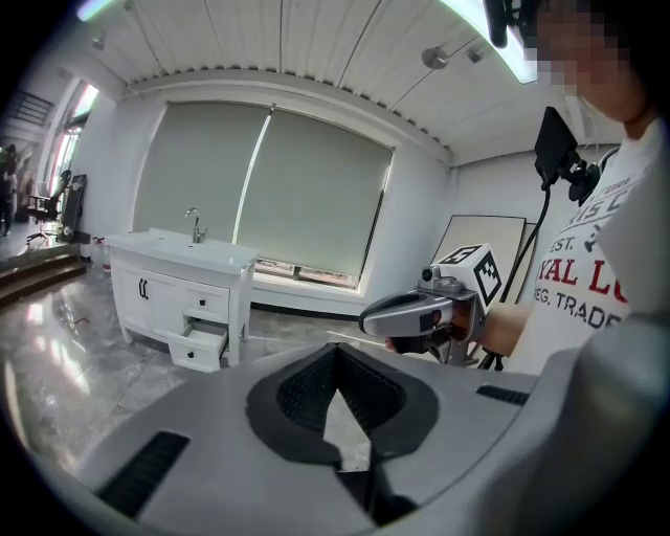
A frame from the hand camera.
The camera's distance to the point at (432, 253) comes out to 2.35 m.
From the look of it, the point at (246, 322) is 1.29 m from the camera.
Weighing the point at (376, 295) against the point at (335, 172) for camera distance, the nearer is the point at (335, 172).
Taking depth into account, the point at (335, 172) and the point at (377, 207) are 0.78 m apart.
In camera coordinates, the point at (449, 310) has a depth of 0.16 m.
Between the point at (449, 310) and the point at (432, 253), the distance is 2.65 m.
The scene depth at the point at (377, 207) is 2.20 m.
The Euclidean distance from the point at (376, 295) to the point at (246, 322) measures 1.71 m.
